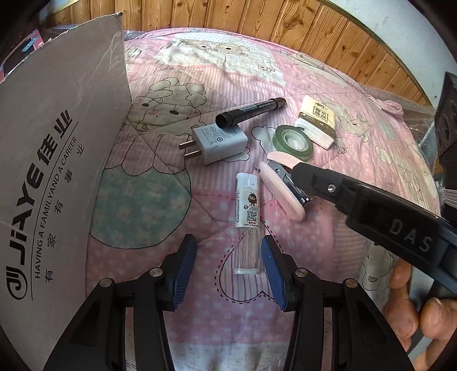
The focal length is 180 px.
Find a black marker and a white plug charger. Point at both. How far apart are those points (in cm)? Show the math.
Black marker: at (227, 119), depth ≈ 13.9 cm
White plug charger: at (216, 143), depth ≈ 14.1 cm
Difference in the image plane ≈ 2.3 cm
Depth difference = 14.1 - 13.9 = 0.2 cm
Total distance = √(difference in the image plane² + depth difference²) = √(2.3² + 0.2²) = 2.3 cm
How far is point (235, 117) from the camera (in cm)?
14.3
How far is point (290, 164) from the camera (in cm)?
14.0
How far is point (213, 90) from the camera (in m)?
0.202
